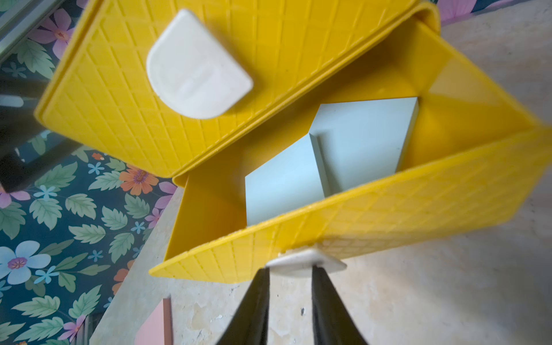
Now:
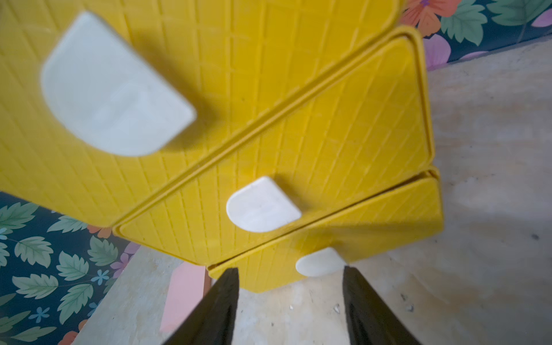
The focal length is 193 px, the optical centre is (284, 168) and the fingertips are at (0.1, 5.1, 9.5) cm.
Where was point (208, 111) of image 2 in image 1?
[258, 80]
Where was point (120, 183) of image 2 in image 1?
[183, 141]
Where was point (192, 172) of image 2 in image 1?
[240, 131]
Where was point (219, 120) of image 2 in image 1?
[266, 88]
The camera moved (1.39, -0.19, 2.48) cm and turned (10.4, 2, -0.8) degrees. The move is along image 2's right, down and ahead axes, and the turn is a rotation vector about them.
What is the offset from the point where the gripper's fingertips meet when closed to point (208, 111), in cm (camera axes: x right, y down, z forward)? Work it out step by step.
Match in image 1: (258, 80)
Lens distortion: small
With the camera's turn undone = (258, 80) rotated by (-10.4, -2, 0.8) degrees = (254, 119)
Parallax in x = 254 − 208 = 46 px
Pixels from centre = 254 − 284 = -30 px
Depth = (focal length × move right − pixels from centre × move ahead) / parallax = (193 × 1.39 − (-30) × 2.48) / 46 = (268.27 − (-74.4)) / 46 = 342.67 / 46 = 7.4 cm
Right of the camera = (x − centre x) × depth / focal length = (208 − 284) × 7.4 / 193 = -2.9 cm
Down from the camera = (y − centre y) × depth / focal length = (111 − 168) × 7.4 / 193 = -2.2 cm
From the fingertips = (right, down, depth) − fingertips = (-2.9, -2.2, 7.4) − (0.1, 5.1, 9.5) = (-3.0, -7.3, -2.1) cm
Between the fingers? no
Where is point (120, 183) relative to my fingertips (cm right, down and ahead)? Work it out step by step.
Match in image 1: (183, 141)
Lens distortion: small
With the camera's turn undone = (183, 141) rotated by (-10.4, -2, 0.8) degrees = (175, 175)
Parallax in x = 175 − 120 = 55 px
Pixels from centre = 175 − 284 = -109 px
Depth = (focal length × move right − pixels from centre × move ahead) / parallax = (193 × 1.39 − (-109) × 2.48) / 55 = (268.27 − (-270.32)) / 55 = 538.59 / 55 = 9.8 cm
Right of the camera = (x − centre x) × depth / focal length = (120 − 284) × 9.8 / 193 = -8.3 cm
Down from the camera = (y − centre y) × depth / focal length = (183 − 168) × 9.8 / 193 = 0.8 cm
From the fingertips = (right, down, depth) − fingertips = (-8.3, 0.8, 9.8) − (0.1, 5.1, 9.5) = (-8.4, -4.3, 0.3) cm
Between the fingers? no
